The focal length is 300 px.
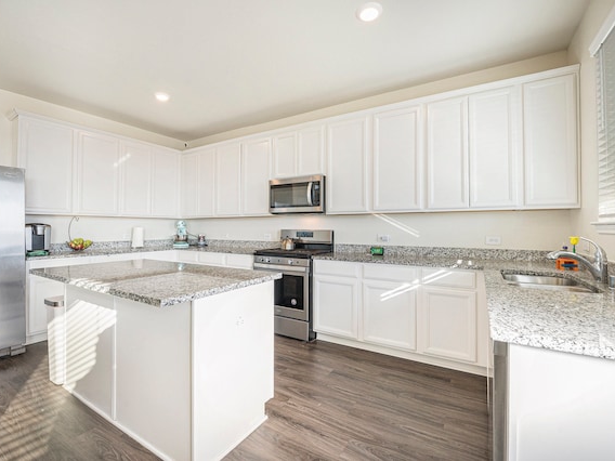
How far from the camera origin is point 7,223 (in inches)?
108

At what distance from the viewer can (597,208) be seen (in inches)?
81.6

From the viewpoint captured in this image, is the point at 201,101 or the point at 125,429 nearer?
the point at 125,429

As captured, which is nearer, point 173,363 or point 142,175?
point 173,363

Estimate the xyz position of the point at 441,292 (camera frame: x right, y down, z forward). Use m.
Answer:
(1.14, 0.53, 2.64)

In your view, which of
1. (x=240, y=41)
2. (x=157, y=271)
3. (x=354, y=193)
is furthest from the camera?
(x=354, y=193)

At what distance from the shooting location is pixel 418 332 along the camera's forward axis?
9.02 feet

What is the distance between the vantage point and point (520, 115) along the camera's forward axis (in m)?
2.62

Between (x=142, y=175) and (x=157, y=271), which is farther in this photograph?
(x=142, y=175)

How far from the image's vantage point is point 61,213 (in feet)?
11.2

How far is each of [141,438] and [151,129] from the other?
428cm

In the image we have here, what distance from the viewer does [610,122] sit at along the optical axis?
70.4 inches

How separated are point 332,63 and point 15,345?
13.3ft

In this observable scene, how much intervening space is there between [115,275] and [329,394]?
167 cm

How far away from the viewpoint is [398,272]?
9.26ft

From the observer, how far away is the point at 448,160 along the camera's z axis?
2886 millimetres

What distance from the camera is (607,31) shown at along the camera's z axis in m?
1.74

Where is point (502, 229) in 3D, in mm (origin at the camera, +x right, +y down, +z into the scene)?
(1840, -5, 2938)

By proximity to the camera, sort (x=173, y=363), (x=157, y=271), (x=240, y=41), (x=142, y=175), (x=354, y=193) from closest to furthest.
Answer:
(x=173, y=363) → (x=157, y=271) → (x=240, y=41) → (x=354, y=193) → (x=142, y=175)

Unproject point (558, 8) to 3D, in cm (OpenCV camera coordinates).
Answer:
(174, -155, 218)

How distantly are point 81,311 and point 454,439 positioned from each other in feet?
7.94

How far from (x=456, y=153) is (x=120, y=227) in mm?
4392

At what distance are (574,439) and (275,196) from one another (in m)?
3.37
